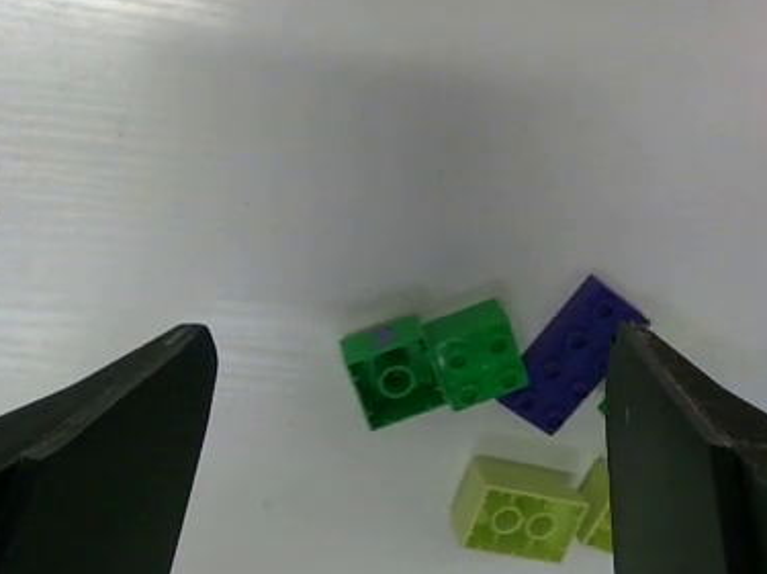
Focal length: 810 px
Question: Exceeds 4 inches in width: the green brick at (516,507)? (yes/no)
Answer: no

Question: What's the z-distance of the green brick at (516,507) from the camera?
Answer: 32.9 centimeters

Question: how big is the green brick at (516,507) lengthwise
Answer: 5.4 centimeters

